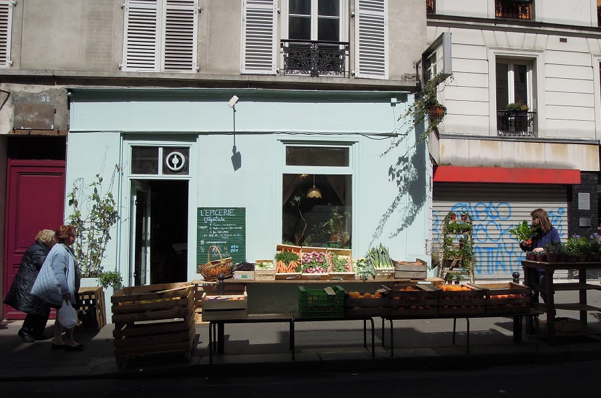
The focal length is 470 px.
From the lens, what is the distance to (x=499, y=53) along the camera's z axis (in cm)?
1159

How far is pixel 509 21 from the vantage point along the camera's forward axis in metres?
11.6

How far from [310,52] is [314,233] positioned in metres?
3.57

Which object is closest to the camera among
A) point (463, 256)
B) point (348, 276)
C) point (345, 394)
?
point (345, 394)

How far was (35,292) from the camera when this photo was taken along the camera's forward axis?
660 cm

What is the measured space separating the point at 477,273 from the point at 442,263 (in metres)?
1.06

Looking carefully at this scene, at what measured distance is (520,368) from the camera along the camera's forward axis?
6102 mm

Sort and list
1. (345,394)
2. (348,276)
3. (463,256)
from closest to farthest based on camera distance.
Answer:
(345,394) < (348,276) < (463,256)

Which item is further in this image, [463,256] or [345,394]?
[463,256]

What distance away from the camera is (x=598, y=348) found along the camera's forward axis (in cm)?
660

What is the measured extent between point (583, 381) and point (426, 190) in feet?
14.6

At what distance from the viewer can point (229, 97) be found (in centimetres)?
893

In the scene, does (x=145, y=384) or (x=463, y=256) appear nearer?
(x=145, y=384)

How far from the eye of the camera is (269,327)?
8.05 meters

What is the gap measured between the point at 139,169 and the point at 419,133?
545cm

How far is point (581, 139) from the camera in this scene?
38.1 feet

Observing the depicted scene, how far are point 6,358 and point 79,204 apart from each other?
3049mm

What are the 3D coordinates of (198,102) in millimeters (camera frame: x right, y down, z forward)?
(-1920, -1819, 8883)

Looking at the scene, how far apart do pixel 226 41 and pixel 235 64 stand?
488mm

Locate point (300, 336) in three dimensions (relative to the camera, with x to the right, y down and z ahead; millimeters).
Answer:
(-5, 2156, 7402)

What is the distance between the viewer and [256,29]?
921 cm

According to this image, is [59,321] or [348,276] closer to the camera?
[59,321]

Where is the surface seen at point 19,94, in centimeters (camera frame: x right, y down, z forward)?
(-519, -193, 870)
